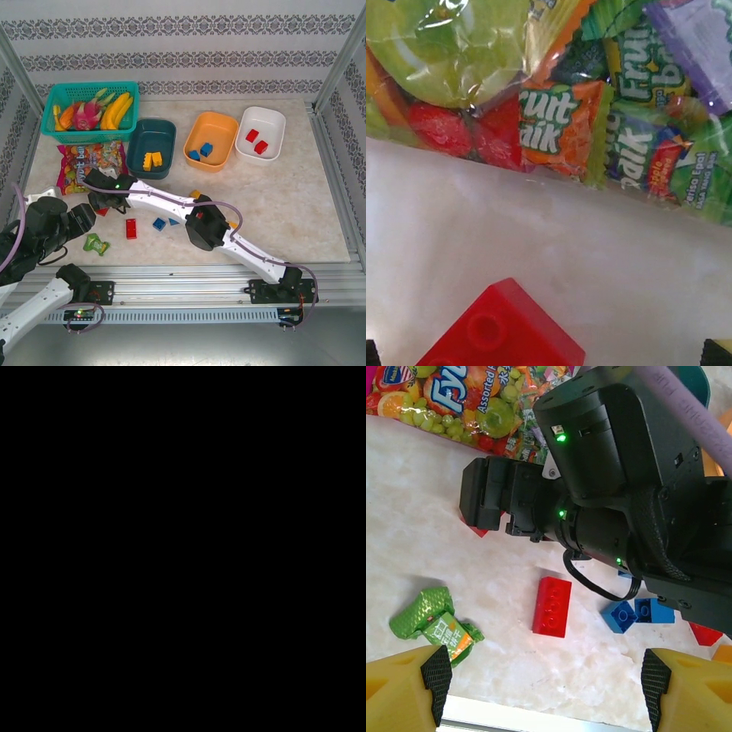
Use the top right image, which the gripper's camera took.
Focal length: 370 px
[request] How far should I advance the hand so its fingertips are level with the candy bag near <548, 94>? Answer in mm. Tell me briefly.
[reply] 19 millimetres from the fingertips.
[request] Can you confirm the jaws are lined up with the candy bag near <548, 94> to within 30 millimetres? Yes or no?
[reply] No
